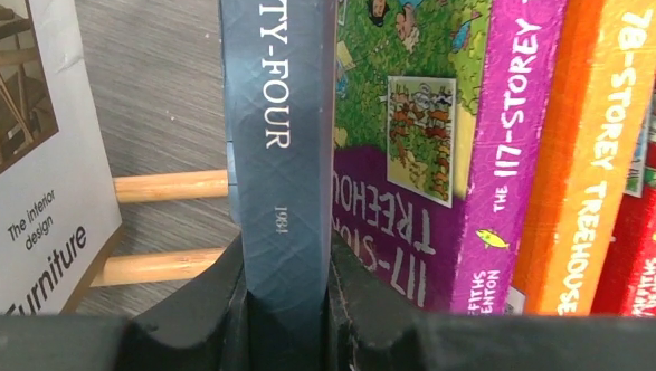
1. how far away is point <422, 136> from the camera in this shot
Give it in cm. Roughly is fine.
16
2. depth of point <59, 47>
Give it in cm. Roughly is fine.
21
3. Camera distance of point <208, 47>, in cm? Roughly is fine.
35
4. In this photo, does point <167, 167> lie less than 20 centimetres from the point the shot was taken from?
no
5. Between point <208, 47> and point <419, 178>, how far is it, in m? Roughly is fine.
0.24
